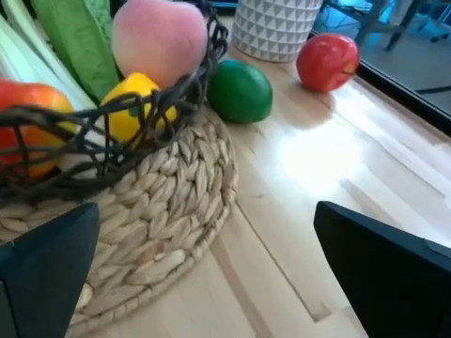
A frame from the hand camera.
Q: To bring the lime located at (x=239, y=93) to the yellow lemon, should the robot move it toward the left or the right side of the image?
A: Left.
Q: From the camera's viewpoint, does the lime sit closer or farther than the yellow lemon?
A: Farther.
